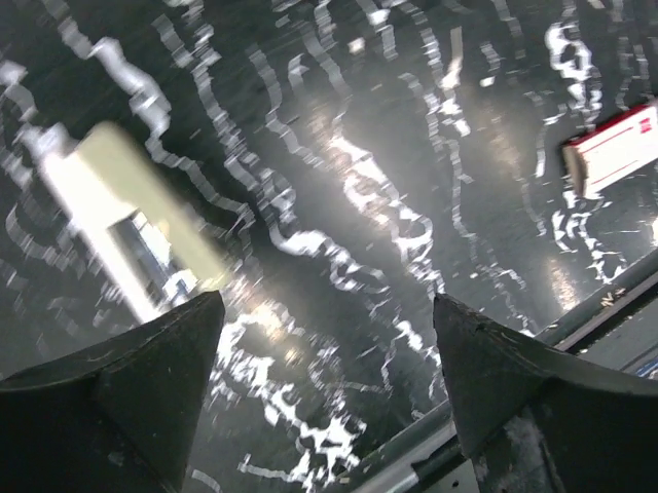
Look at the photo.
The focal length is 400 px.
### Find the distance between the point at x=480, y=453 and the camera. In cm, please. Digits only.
10.4

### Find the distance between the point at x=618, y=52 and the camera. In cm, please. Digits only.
27.6

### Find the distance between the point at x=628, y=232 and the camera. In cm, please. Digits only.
31.9

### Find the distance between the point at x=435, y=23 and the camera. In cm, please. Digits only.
24.2

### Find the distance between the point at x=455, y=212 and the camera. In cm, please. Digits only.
27.8

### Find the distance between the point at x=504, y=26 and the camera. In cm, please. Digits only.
25.2

